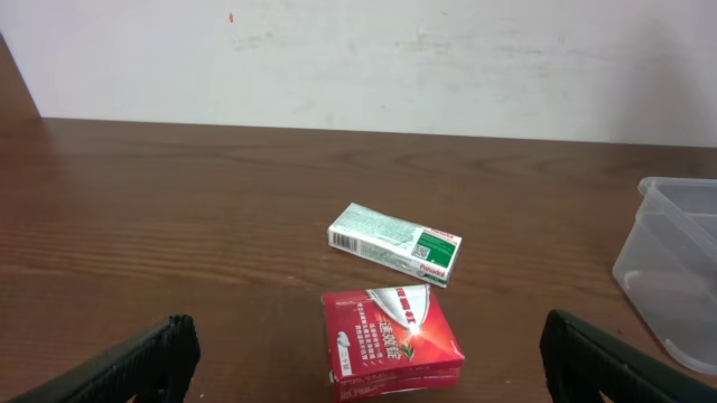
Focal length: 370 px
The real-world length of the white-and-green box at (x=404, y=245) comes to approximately 117 mm.
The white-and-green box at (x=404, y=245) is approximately 46 mm in width.
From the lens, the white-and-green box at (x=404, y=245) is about 331 mm away.
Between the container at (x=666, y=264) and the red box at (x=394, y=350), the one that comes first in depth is the red box.
